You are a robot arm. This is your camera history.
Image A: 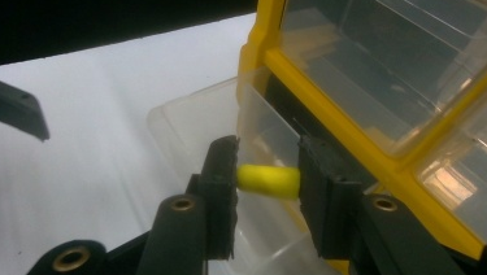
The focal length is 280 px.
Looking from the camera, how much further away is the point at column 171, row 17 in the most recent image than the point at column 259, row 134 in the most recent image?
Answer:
19.4 cm
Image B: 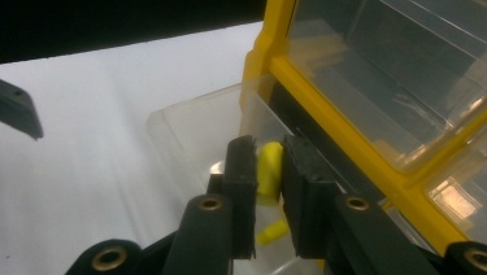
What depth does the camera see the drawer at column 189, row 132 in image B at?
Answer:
20.1 cm
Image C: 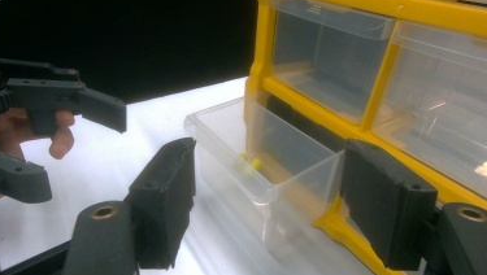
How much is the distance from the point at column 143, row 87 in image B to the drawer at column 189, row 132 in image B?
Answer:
17.2 cm
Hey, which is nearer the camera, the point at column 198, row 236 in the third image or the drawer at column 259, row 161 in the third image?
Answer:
The point at column 198, row 236 in the third image
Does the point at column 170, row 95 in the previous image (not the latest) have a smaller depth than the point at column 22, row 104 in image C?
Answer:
No
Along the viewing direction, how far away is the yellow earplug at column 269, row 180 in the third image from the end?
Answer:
10.1 cm
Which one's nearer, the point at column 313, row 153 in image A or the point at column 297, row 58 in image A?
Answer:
The point at column 313, row 153 in image A
